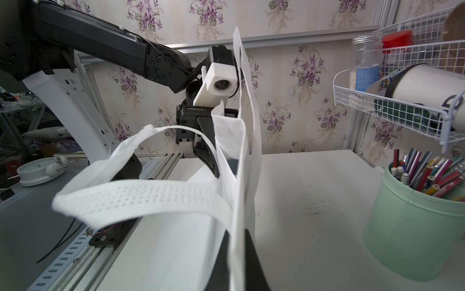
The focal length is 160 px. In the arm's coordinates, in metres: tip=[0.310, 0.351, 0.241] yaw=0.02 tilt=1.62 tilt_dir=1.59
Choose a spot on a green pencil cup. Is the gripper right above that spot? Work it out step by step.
Green pencil cup: at (414, 231)
Spot straight below the gripper: (235, 237)
Offset right in the picture ~ 0.263 m
Offset up in the picture ~ 0.110 m
Picture right, in the arm's axes = (cos(yaw), sin(yaw)) = (cos(0.02), sin(0.02)) = (1.000, 0.020)
Picture up, in the arm's axes = (-sin(yaw), cos(yaw)) = (-0.020, 1.000)
Move = offset right * picture right + offset up * picture up = 0.263 * (1.000, 0.020) + 0.110 * (-0.020, 1.000) = (0.261, 0.115) m
New position = tip + move = (0.310, 0.351) + (0.261, 0.115) = (0.571, 0.466) m
Distance to move = sqrt(0.261**2 + 0.115**2) = 0.285 m
Lined up (within 0.02 m)? 0.285 >= 0.02, so no
